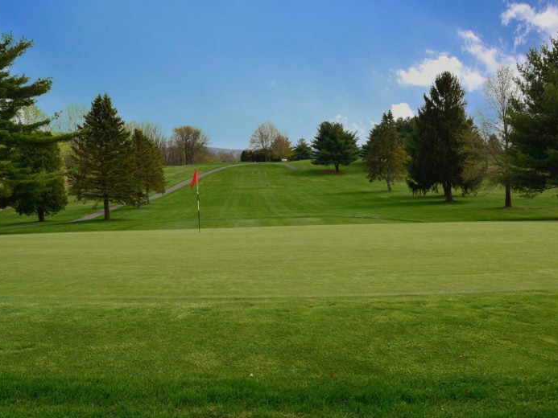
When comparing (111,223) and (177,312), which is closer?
(177,312)

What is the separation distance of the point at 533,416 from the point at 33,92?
35949mm

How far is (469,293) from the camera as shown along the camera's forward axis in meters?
6.31

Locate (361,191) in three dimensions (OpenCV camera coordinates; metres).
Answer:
(12.14, -2.55, 59.63)

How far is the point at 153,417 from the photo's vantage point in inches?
123

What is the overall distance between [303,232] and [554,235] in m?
9.46

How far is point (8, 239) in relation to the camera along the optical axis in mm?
18098

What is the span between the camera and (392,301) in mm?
5690

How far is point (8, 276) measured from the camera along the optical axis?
8.64m

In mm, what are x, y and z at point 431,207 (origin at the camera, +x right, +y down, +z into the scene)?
(15737, -124, 41451)

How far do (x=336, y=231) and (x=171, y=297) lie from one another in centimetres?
1316

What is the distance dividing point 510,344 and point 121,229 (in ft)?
104

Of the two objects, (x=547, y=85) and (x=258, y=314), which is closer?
(x=258, y=314)

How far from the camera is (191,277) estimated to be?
8079mm

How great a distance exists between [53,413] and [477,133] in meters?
45.7

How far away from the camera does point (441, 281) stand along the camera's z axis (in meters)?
7.20

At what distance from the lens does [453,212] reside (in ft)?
122

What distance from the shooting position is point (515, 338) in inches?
173

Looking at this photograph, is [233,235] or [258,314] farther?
[233,235]

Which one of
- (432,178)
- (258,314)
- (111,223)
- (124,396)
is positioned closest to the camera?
(124,396)

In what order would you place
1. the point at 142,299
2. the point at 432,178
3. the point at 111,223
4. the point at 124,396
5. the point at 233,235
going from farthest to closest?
the point at 432,178
the point at 111,223
the point at 233,235
the point at 142,299
the point at 124,396

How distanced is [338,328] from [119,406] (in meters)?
2.44

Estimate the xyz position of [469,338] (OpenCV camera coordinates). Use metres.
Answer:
(2.07, 1.41, 4.38)
